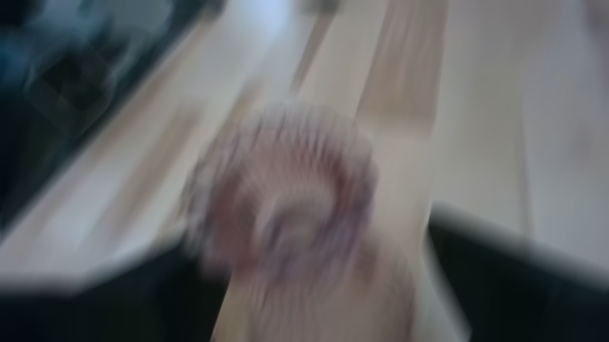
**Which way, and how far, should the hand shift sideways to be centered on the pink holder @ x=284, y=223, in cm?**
1.6 to the left

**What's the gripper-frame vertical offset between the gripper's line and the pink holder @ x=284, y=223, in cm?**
1.4 up

